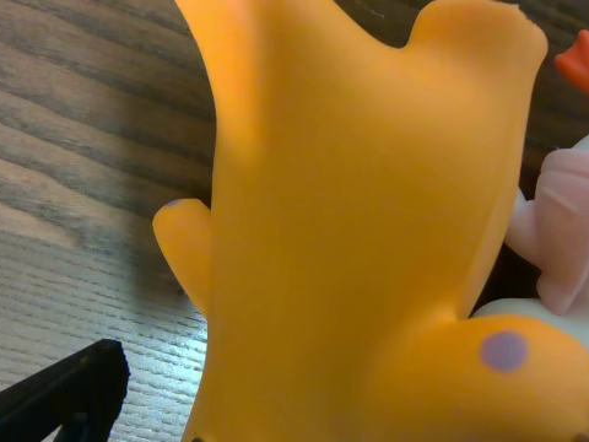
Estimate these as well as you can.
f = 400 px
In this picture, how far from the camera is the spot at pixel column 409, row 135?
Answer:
approx. 67mm
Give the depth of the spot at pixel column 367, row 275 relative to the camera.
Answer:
approx. 71mm
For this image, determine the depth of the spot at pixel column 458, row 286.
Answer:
approx. 68mm
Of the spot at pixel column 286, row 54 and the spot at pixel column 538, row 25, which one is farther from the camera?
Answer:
the spot at pixel column 538, row 25
